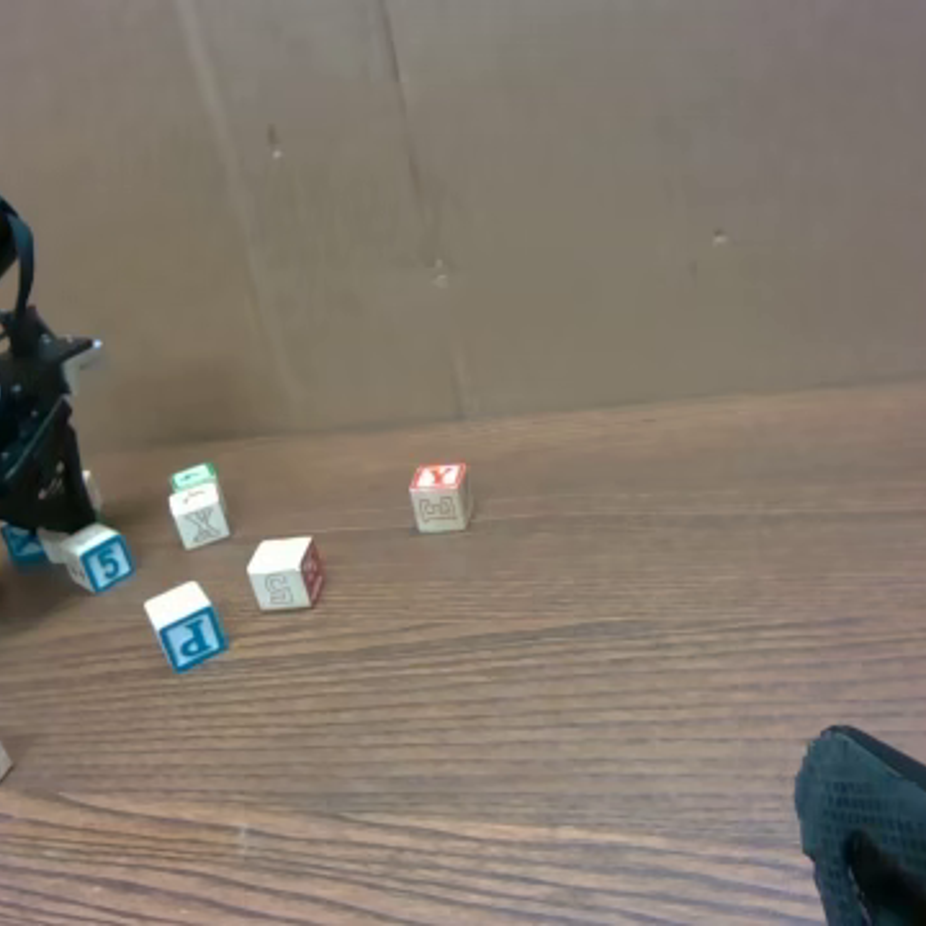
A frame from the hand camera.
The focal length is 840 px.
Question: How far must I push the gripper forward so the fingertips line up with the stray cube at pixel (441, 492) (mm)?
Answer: 369 millimeters

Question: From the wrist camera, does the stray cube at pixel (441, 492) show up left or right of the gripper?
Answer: Right

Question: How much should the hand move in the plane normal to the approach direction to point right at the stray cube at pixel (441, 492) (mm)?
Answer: Right by 20 millimeters / down by 151 millimeters

